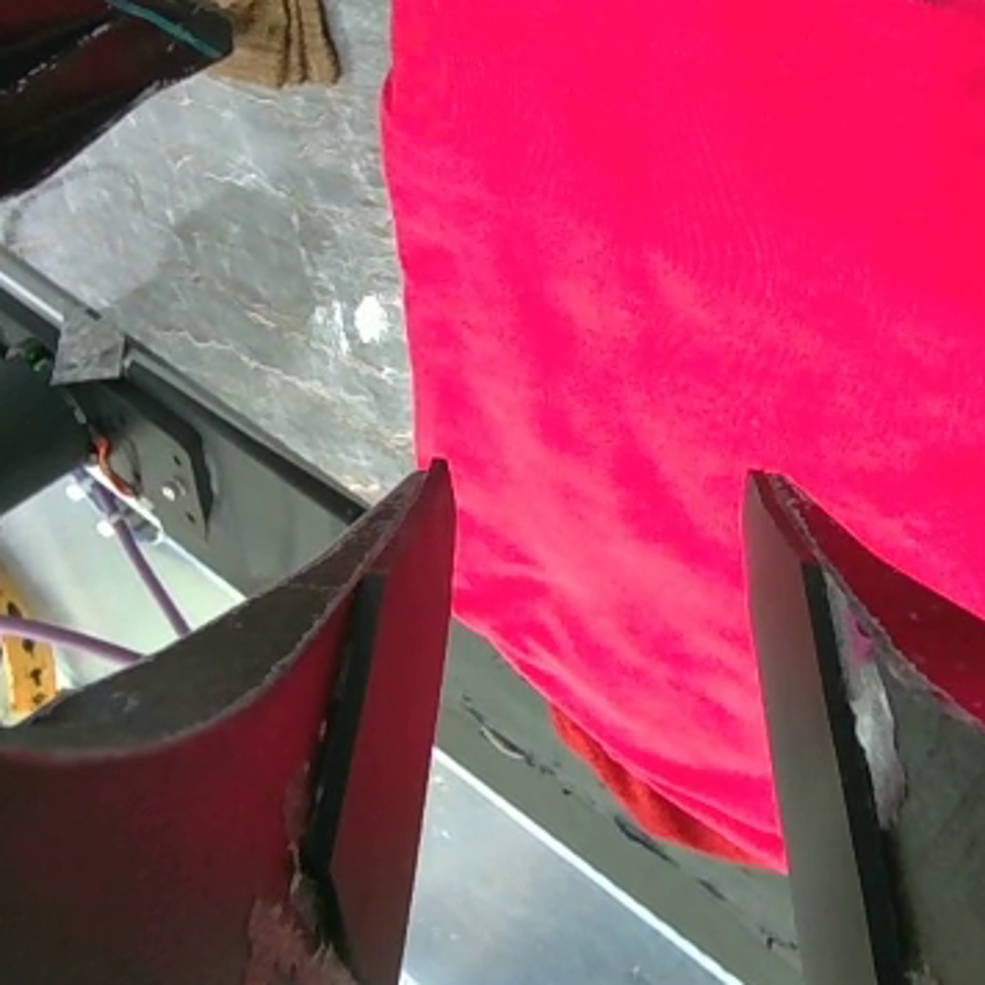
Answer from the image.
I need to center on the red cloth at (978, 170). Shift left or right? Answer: right
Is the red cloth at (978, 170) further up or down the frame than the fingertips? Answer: up
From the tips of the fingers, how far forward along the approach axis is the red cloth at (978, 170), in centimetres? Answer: about 5.0 centimetres
